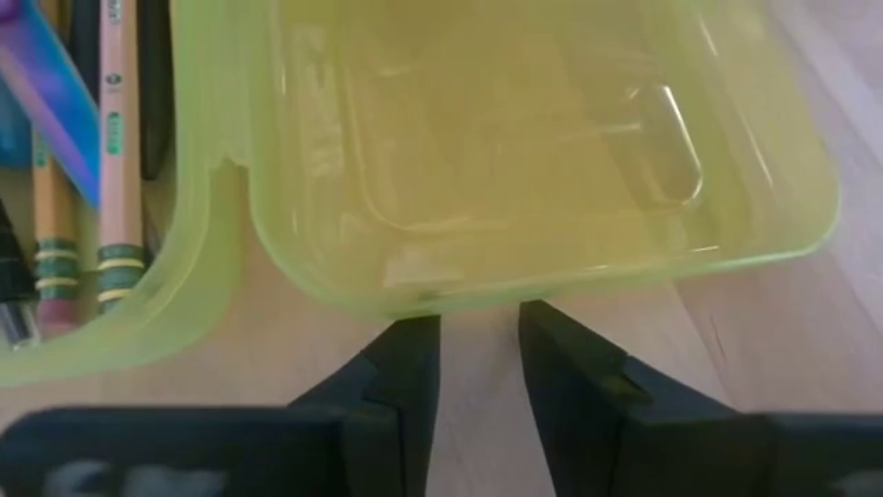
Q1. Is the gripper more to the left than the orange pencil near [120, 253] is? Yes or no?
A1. no

